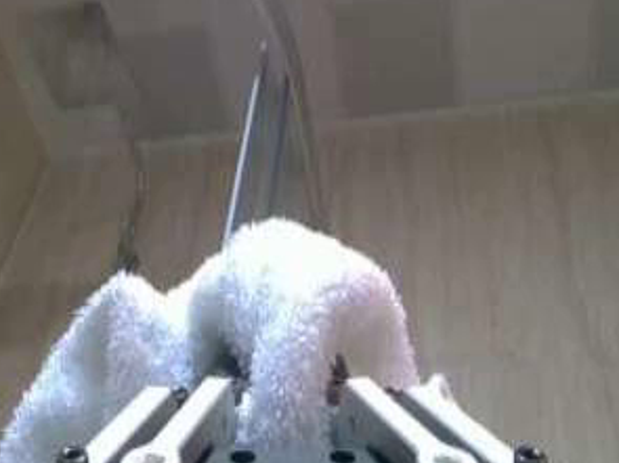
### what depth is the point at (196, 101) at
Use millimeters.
~1806 millimeters

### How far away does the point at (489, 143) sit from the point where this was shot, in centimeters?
~171.1 centimeters

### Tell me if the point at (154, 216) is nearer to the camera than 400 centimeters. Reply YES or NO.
YES

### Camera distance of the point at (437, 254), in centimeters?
~155.7 centimeters

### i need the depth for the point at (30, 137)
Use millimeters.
~1864 millimeters

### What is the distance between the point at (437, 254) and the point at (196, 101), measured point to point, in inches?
~27.5 inches

